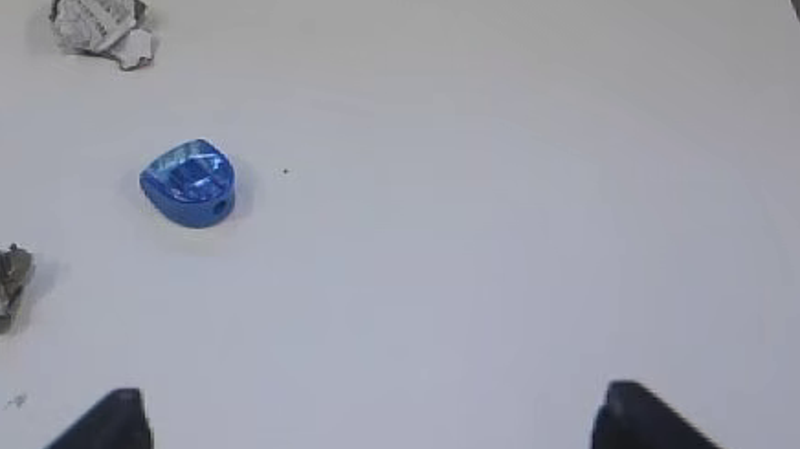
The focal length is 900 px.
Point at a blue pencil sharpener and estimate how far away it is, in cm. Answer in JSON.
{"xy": [188, 182], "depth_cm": 40.6}
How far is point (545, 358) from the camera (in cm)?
38.2
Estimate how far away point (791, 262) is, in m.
0.426
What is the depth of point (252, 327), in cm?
37.9
